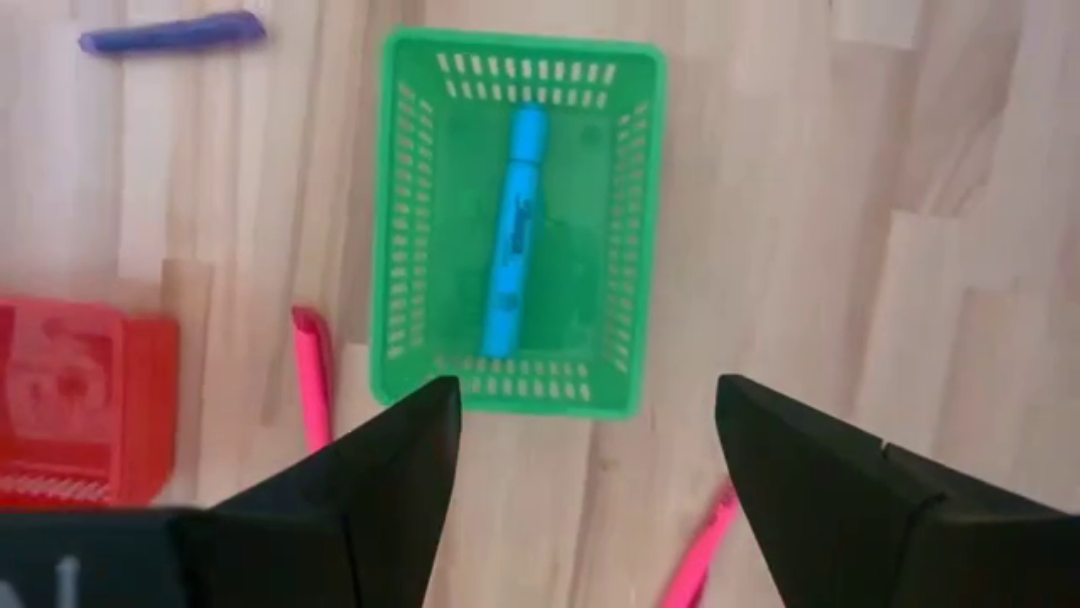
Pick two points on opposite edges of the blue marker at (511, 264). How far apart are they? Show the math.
Real span ≈ 12.1 cm
Endpoints: (498, 356), (535, 105)
Span in the image = √((535 - 498)² + (356 - 105)²) = 254 px
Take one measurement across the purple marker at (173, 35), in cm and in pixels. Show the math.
Real span ≈ 8.8 cm
Endpoints: (82, 47), (263, 24)
Span in the image = √((263 - 82)² + (47 - 24)²) = 182 px
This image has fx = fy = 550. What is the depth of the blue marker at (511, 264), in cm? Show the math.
Distance = focal length × real span / span in the image = 550 × 12.1 / 254 = 26.2 cm
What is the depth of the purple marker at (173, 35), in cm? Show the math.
Distance = focal length × real span / span in the image = 550 × 8.8 / 182 = 26.6 cm
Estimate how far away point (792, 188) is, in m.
0.280
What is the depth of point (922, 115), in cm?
27.7
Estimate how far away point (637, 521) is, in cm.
29.7
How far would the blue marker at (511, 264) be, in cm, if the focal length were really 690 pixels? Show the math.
Distance = focal length × real span / span in the image = 690 × 12.1 / 254 = 32.9 cm
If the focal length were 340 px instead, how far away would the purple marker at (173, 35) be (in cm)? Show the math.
Distance = focal length × real span / span in the image = 340 × 8.8 / 182 = 16.4 cm
